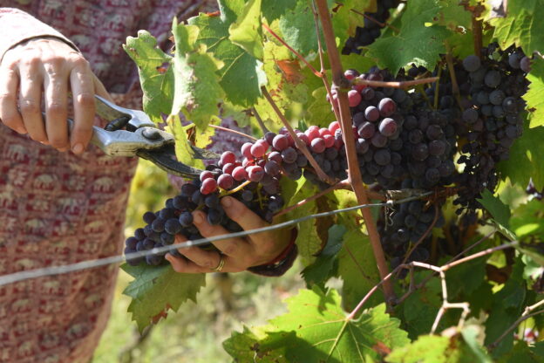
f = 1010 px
[INFO] line length the pruning shear near (x=139, y=139) to the grape bunch near (x=489, y=119): 0.349 m
[INFO] the grape bunch near (x=489, y=119) depth (from camera): 0.992 m
[INFO] distance camera to the grapevine leaf near (x=194, y=78): 0.917 m
[INFO] camera range to the pruning shear near (x=139, y=139): 1.021 m
